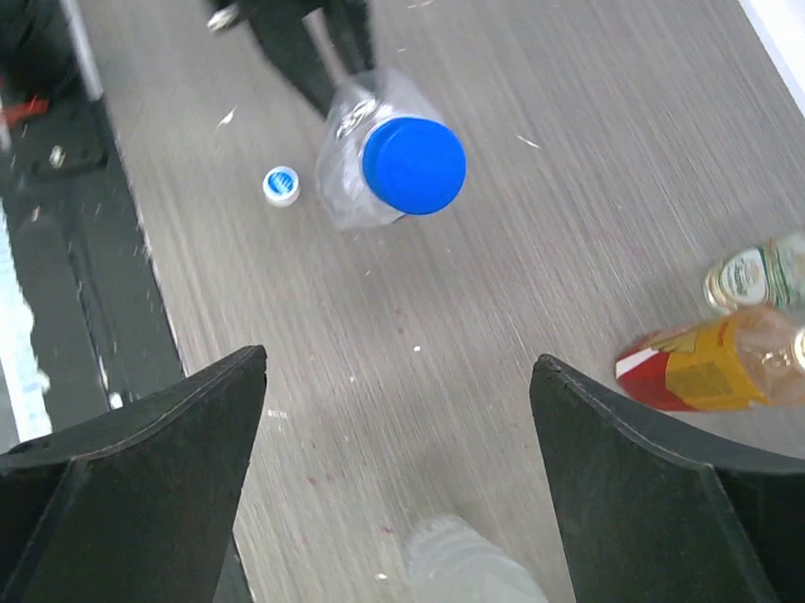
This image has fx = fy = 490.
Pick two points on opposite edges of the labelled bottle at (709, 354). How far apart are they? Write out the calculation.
Physical span ≈ 6.5 cm
Opposite edges: (707, 322), (714, 410)
Apparent span = √((714 − 707)² + (410 − 322)²) = 88 px
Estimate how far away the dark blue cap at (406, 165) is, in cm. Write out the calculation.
Physical span ≈ 3.2 cm
Opposite edges: (362, 165), (466, 165)
Apparent span = 466 − 362 = 104 px
Distance from the camera = focal length × physical span / apparent span = 490 × 3.2 / 104 = 15.1 cm
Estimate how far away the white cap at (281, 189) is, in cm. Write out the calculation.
Physical span ≈ 3.6 cm
Opposite edges: (281, 166), (281, 206)
Apparent span = 206 − 166 = 40 px
Distance from the camera = focal length × physical span / apparent span = 490 × 3.6 / 40 = 44.1 cm
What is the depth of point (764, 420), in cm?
46.1
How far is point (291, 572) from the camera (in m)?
0.382
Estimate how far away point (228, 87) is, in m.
0.465
